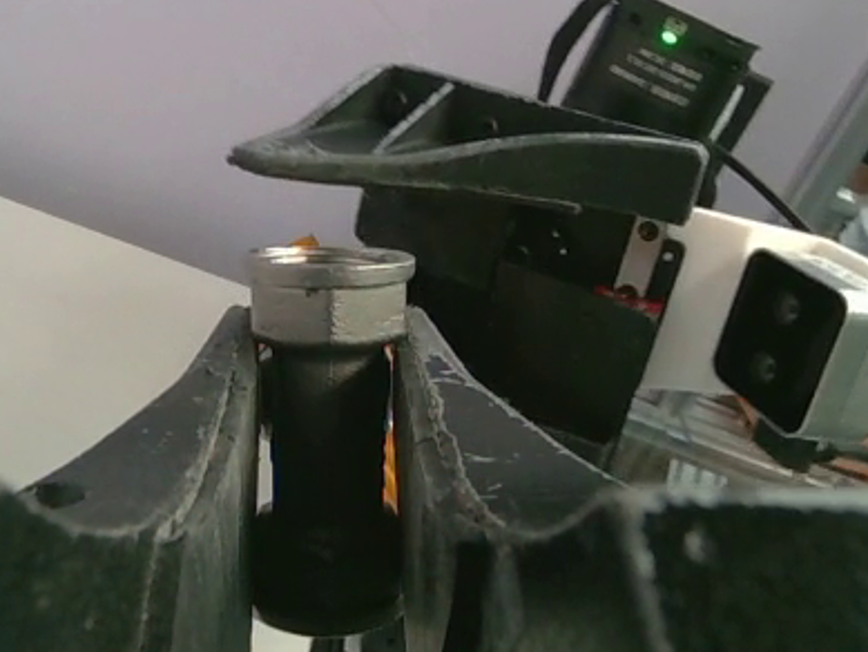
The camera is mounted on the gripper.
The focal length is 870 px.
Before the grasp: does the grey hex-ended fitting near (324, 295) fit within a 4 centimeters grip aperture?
yes
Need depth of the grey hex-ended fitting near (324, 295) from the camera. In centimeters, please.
12.5
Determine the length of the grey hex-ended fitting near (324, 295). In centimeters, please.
2.3
